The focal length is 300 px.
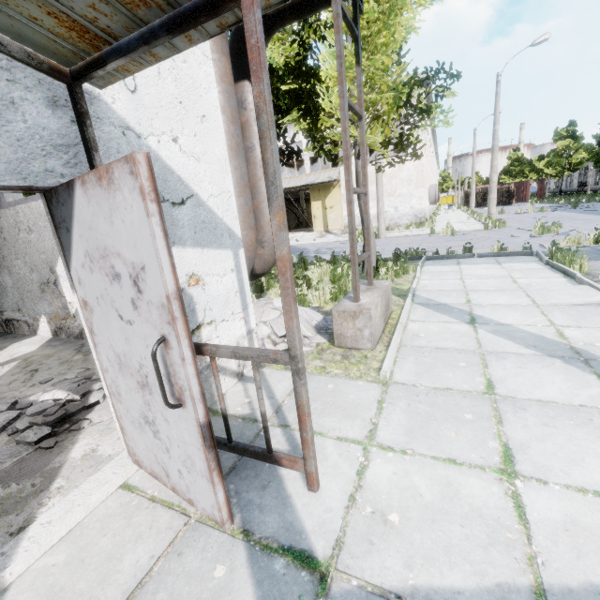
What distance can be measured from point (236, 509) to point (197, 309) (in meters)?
1.86

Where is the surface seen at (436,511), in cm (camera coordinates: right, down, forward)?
(88, 136, 193)

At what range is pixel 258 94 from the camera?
1.50m

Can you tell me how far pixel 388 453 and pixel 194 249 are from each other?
264 centimetres

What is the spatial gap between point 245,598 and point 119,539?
992mm

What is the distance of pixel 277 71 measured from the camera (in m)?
9.22

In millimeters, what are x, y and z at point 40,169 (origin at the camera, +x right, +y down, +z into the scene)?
(-1675, -845, 1938)

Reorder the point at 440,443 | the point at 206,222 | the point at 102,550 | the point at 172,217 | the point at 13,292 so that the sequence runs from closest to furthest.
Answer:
the point at 102,550, the point at 440,443, the point at 172,217, the point at 206,222, the point at 13,292

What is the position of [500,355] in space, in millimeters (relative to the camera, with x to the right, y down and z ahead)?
(2458, 685, 3684)

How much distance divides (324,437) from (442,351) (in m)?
2.17

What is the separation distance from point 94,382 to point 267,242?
3440mm

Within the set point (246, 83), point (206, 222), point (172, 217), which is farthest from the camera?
point (246, 83)

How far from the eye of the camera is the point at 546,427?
8.19 ft

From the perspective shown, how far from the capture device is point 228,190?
3635 mm

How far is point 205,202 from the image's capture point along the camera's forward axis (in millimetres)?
3291

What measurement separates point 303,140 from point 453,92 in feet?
61.8

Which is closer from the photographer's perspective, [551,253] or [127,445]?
[127,445]

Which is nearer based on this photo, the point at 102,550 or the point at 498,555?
the point at 498,555

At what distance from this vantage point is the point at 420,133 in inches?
853

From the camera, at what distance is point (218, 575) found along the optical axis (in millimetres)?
1728

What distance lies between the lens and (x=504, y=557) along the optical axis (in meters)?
1.65

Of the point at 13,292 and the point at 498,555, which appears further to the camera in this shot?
the point at 13,292

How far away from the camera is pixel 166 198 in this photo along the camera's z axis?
282 cm
